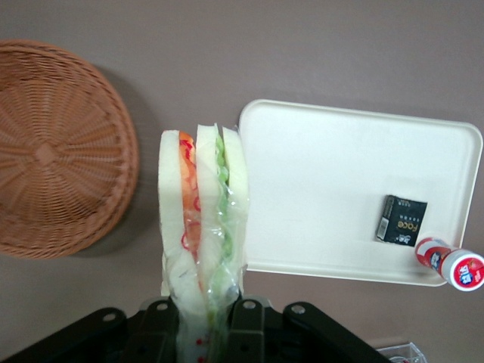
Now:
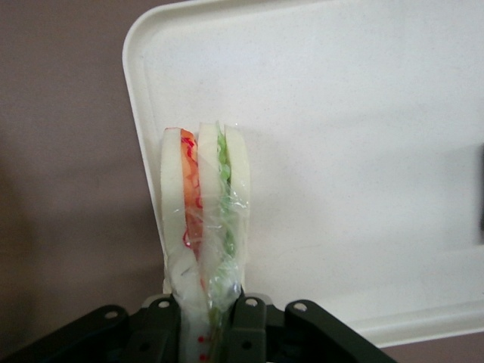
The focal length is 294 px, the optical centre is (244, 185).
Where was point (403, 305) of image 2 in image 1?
[331, 261]
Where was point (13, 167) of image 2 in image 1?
hidden
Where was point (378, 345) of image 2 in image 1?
[315, 277]
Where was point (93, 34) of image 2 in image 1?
[228, 99]
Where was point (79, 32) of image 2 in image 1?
[223, 97]
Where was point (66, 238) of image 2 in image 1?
hidden
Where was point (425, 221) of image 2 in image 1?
[351, 223]
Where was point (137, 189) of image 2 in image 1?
hidden
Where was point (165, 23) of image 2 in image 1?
[262, 104]
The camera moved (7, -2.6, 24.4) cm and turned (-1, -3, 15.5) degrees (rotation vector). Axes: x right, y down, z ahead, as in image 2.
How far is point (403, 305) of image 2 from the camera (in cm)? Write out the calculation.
In image 1: (331, 261)
Lens distortion: small
Without the rotation = (331, 261) rotated by (1, 3, -15.5) degrees = (364, 229)
Parallax in y = 229 - 305 = -76 px
Pixels from centre = 229 - 185 = 44 px
Depth = (focal length × move down - pixels from centre × move ahead) / parallax = (294 × (-2.6) - 44 × 24.4) / (-76) = (-764.4 - 1073.6) / (-76) = -1838 / (-76) = 24.2 cm
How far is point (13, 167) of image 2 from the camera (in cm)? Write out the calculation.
In image 1: hidden, so can't triangulate
Estimated depth ≈ 21.5 cm
